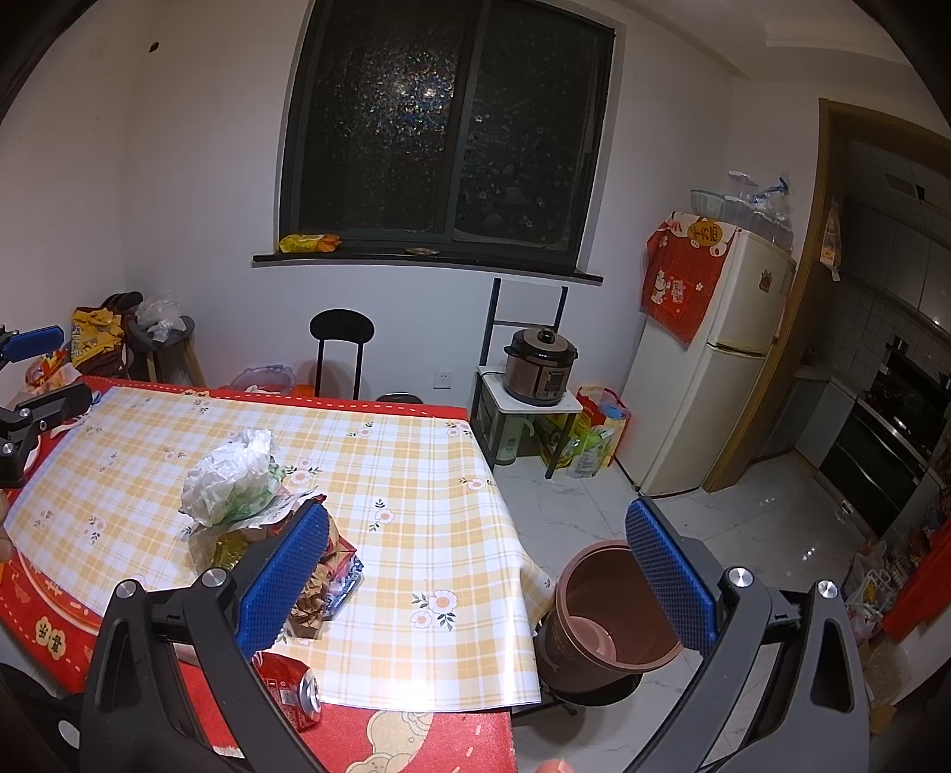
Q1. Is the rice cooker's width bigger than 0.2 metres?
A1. yes

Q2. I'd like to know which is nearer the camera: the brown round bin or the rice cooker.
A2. brown round bin

